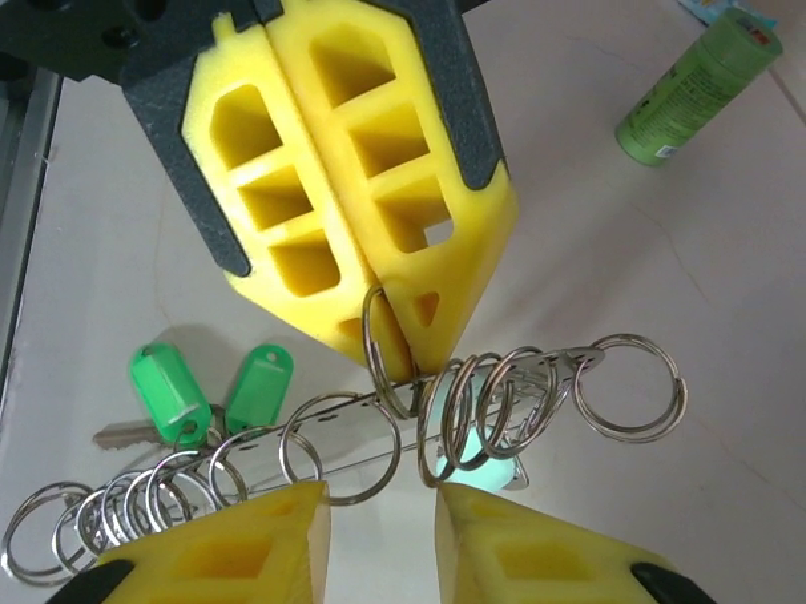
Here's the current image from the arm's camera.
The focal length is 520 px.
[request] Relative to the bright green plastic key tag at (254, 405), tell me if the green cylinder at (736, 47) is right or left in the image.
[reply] right
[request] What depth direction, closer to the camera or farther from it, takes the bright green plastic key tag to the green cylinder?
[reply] farther
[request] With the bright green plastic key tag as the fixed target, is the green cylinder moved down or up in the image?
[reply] down
